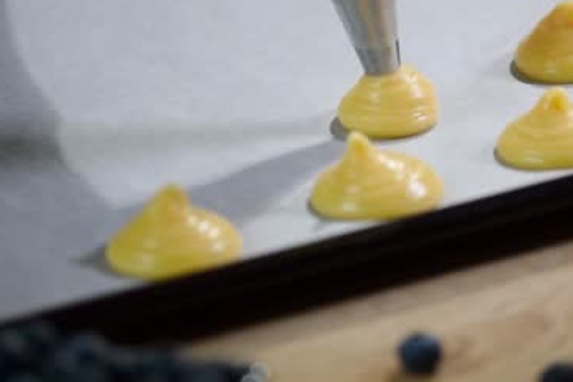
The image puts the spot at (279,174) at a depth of 62cm.
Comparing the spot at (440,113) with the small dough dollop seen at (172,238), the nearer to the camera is the small dough dollop seen at (172,238).
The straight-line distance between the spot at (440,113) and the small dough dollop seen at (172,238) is 13cm.
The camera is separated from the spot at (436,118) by 65cm.
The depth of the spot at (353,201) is 57cm.
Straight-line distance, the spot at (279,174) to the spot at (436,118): 6cm.
